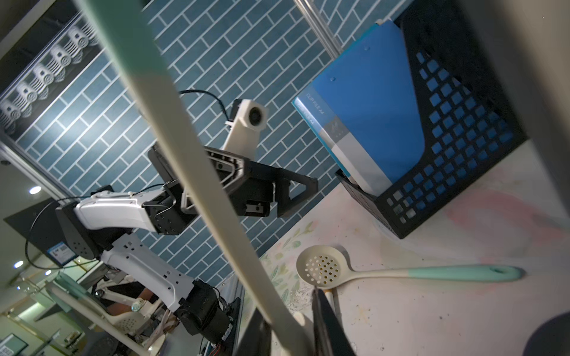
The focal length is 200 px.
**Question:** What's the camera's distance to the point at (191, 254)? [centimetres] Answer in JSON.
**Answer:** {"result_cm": 79.3}

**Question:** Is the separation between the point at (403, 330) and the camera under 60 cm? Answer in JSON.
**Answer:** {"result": true}

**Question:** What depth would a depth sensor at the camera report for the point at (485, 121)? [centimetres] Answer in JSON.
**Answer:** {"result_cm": 32.2}

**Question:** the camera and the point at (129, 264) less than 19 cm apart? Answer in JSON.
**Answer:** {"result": false}

